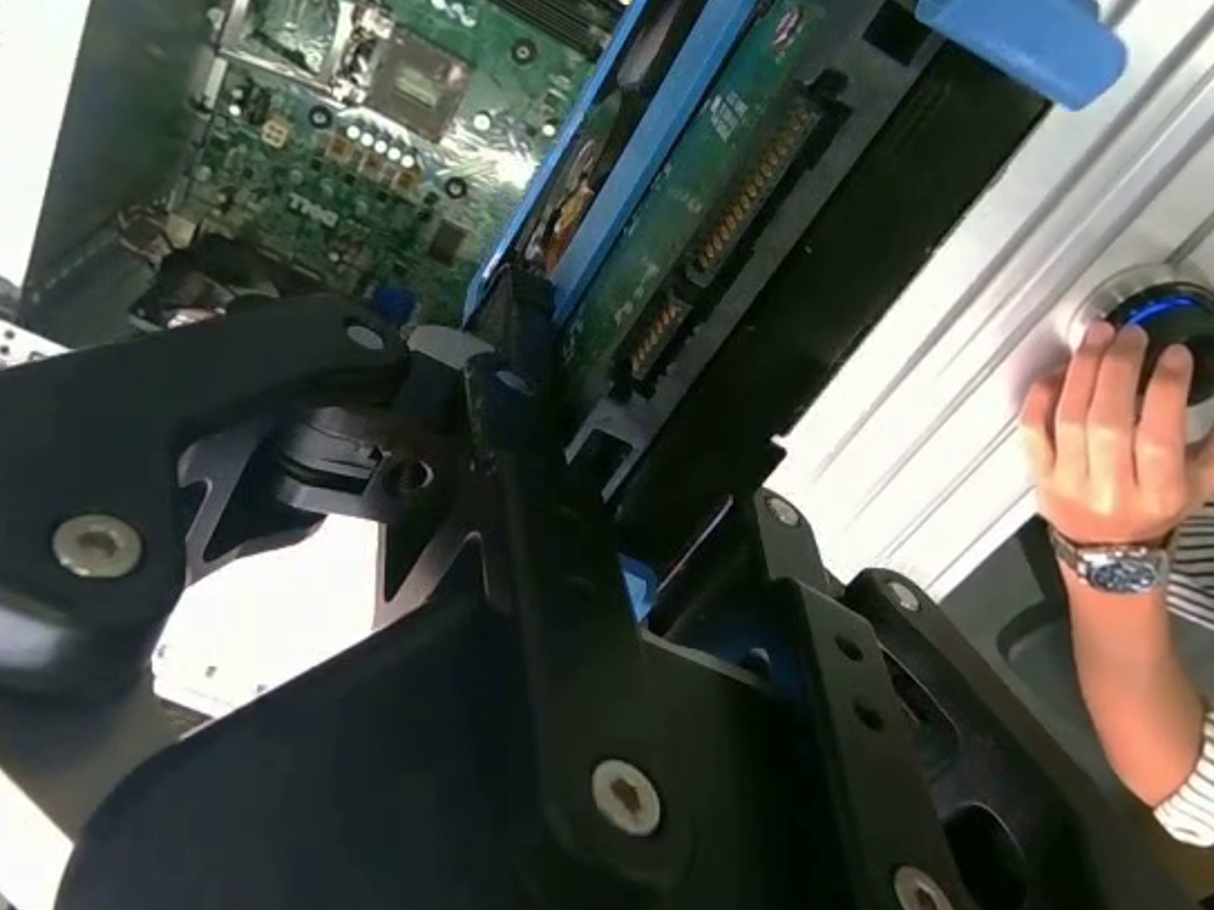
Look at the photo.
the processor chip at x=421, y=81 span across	0.04 m
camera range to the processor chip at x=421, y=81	0.42 m
